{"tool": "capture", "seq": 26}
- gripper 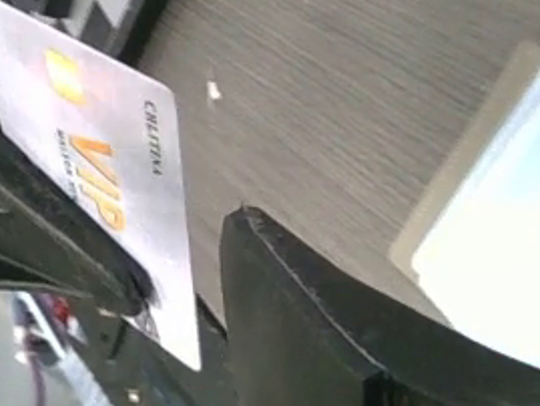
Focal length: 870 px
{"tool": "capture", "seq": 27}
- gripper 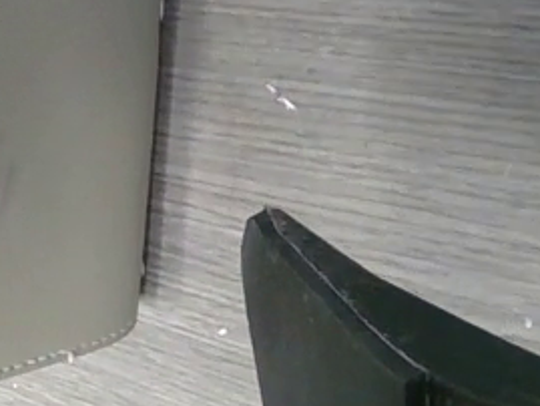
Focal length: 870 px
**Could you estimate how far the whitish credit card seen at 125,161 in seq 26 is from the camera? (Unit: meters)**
0.161 m.

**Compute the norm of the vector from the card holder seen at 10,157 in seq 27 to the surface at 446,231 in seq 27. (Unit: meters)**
0.095 m.

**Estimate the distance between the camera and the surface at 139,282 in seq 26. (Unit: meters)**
0.187 m.

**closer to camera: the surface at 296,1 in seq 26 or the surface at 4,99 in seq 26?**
The surface at 4,99 in seq 26.

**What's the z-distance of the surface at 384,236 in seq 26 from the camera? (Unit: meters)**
0.385 m.

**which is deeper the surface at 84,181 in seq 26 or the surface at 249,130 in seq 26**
The surface at 249,130 in seq 26.

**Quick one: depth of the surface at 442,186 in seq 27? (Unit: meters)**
0.193 m.

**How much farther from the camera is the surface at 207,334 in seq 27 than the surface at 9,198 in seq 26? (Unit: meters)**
0.055 m.

